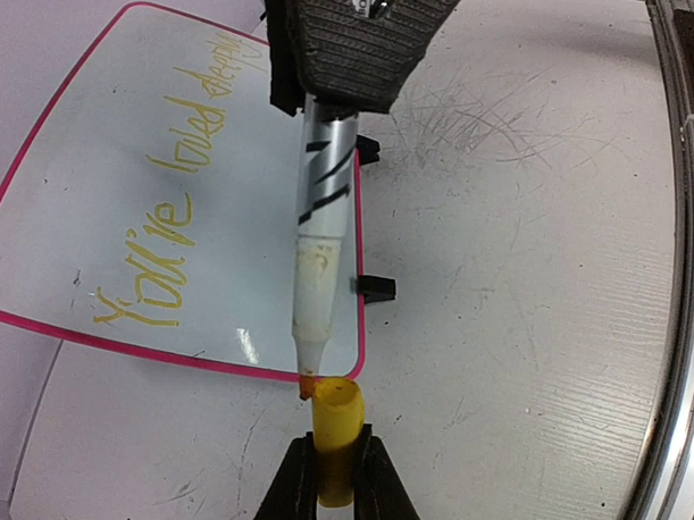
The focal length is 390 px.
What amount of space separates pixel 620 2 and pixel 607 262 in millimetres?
421

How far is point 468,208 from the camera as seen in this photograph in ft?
1.088

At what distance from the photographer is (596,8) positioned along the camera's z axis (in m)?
0.378

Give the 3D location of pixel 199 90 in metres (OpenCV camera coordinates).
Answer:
(-0.129, -0.148, 0.300)

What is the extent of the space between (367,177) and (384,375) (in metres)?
0.200

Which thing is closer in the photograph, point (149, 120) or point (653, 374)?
point (653, 374)

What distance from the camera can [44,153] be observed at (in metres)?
0.204

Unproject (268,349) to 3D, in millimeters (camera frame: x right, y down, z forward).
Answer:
(-51, 58, 244)

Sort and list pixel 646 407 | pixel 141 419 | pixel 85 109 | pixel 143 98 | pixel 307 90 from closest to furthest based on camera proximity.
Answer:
pixel 307 90 < pixel 646 407 < pixel 85 109 < pixel 143 98 < pixel 141 419

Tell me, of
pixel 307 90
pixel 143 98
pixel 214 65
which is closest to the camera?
pixel 307 90

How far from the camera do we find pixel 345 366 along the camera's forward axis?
26.9cm

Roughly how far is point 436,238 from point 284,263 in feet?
0.447

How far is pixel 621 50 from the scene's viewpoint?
33.6cm

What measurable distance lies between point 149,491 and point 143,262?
0.909ft

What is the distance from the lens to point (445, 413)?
0.869 feet

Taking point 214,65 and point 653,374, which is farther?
point 214,65

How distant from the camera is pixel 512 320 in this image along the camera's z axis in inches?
10.85

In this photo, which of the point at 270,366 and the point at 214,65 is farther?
the point at 214,65

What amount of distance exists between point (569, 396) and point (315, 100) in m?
0.269

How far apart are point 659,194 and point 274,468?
1.348 ft

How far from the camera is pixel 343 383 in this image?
8.2 cm

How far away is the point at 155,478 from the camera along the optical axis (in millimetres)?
328

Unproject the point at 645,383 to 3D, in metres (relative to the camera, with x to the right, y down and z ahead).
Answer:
(0.216, 0.090, 0.213)
